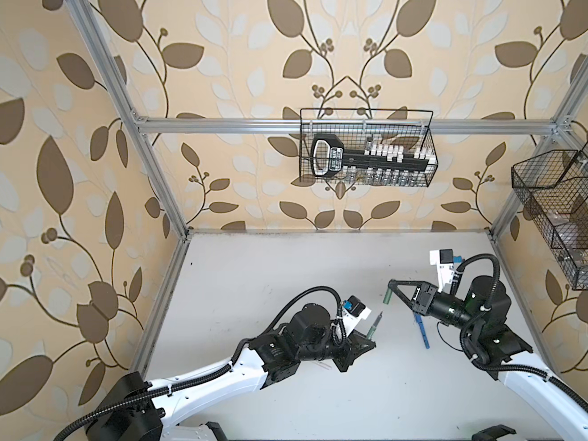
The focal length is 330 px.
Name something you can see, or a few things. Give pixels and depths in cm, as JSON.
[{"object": "back wire basket", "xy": [368, 157], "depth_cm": 84.0}, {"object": "black tool with sockets", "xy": [381, 163], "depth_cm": 84.3}]
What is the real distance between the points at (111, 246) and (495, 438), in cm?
99.4
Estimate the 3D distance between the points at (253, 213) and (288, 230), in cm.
14.2
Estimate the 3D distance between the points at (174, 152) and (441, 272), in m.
0.858
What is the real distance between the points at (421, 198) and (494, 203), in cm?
26.4
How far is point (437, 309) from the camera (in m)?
0.657
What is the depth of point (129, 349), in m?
0.950
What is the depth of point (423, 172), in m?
0.866
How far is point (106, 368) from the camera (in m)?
0.845
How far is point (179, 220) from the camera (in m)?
1.206
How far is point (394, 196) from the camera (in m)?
1.142
